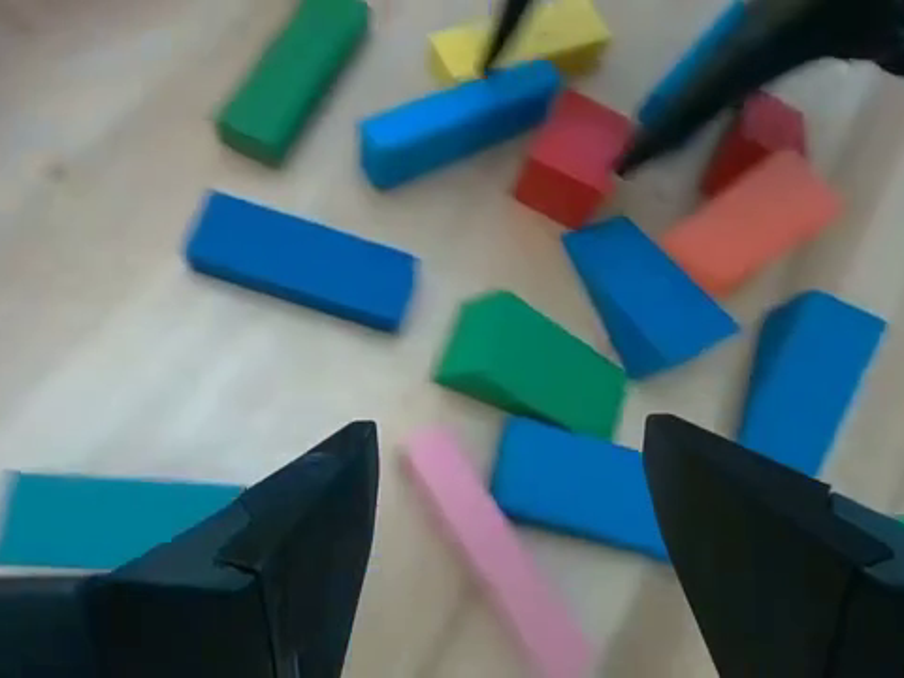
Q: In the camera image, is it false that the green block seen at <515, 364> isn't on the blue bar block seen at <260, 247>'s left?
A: no
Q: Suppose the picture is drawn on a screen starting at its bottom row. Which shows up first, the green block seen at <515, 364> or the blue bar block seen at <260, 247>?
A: the green block
